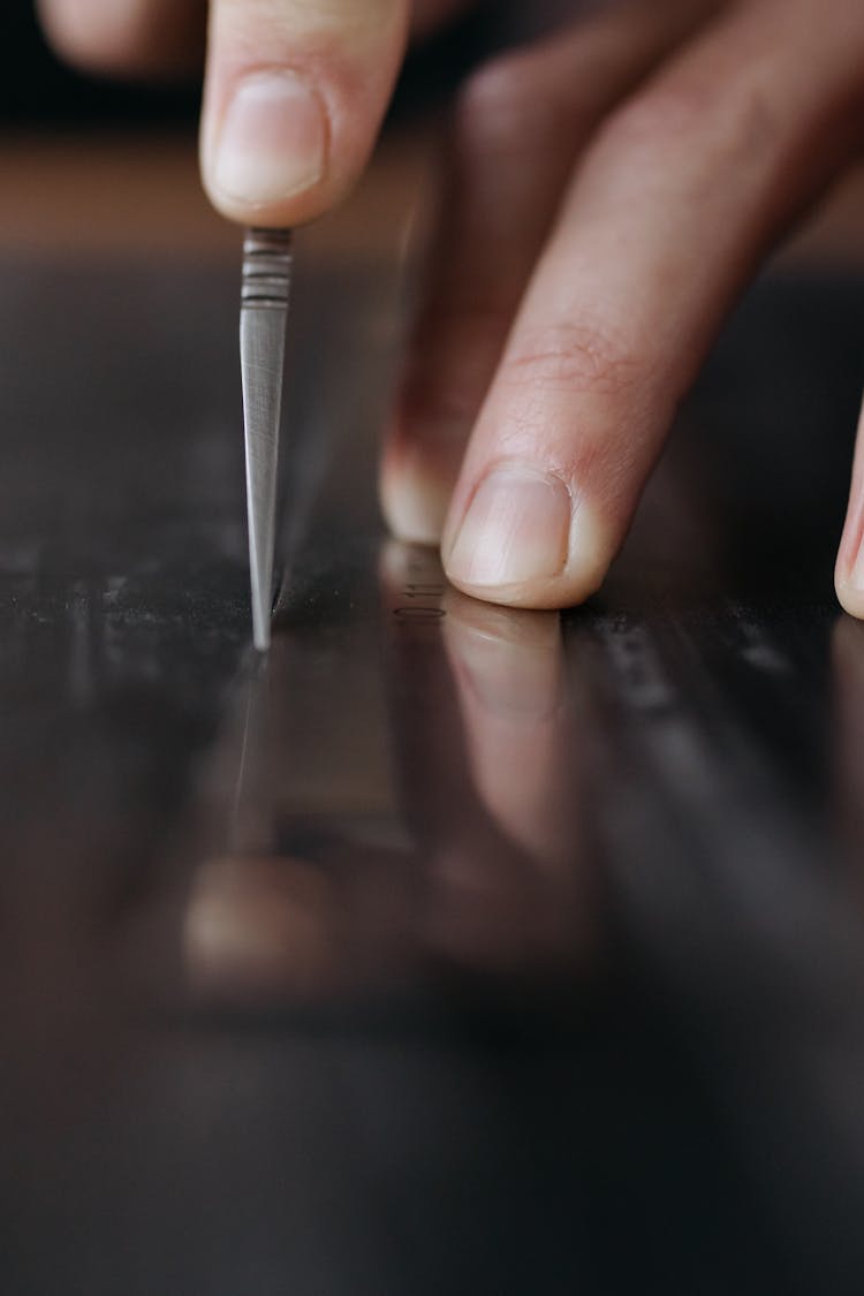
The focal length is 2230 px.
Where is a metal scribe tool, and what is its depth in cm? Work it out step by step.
Pixel: (263, 396)
Opposite edges: (259, 650), (267, 229)
Apparent size = sqrt((267 - 259)^2 + (650 - 229)^2) = 421 px
Real size ≈ 4.0 cm
Depth = focal length * real size / apparent size = 2230 * 4.0 / 421 = 21.2 cm
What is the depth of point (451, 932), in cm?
15.9
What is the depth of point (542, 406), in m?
0.23
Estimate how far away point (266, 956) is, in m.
0.16
